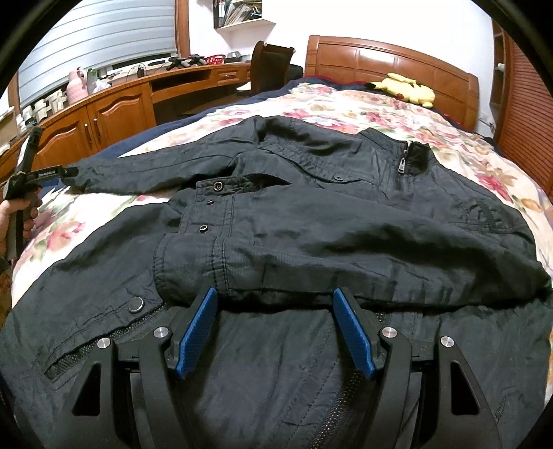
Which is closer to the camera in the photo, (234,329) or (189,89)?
(234,329)

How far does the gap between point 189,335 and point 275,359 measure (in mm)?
57

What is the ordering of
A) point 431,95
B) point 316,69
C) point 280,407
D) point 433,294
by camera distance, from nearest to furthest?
point 280,407 < point 433,294 < point 431,95 < point 316,69

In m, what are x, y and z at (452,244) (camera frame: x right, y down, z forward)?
(0.133, 0.005, 0.126)

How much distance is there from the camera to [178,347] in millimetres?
66

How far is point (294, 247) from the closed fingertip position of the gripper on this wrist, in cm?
3.5

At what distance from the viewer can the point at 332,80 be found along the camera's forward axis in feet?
4.200

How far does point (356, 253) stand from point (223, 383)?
0.116 m

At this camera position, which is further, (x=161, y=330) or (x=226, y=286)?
(x=226, y=286)

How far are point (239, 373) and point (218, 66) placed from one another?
168.4 centimetres

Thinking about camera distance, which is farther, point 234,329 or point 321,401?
point 234,329

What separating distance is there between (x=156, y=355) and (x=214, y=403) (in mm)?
56

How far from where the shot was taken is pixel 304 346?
113mm

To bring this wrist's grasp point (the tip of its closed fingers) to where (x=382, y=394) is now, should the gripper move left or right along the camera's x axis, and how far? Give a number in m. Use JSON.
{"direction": "right", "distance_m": 0.029}

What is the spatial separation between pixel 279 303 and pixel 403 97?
4.941 ft

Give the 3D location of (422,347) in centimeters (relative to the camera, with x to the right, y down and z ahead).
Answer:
(5.8, 4.4, 6.5)

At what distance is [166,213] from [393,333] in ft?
0.683

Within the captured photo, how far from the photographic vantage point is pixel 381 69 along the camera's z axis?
3.624 ft

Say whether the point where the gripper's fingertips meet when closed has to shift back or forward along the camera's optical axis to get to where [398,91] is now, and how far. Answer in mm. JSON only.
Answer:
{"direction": "forward", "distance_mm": 884}

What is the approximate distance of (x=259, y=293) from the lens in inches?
4.89

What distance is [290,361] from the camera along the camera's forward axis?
0.107 meters

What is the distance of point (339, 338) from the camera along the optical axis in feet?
0.375

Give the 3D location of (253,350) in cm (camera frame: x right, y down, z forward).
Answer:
(-1.3, 6.5, 11.3)

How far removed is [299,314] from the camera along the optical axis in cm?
12.8

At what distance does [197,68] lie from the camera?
3.363 ft

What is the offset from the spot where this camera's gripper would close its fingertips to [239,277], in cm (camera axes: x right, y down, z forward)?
(-2.2, -1.3, -0.7)

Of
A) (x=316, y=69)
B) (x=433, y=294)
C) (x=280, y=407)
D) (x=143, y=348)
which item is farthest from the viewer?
(x=316, y=69)
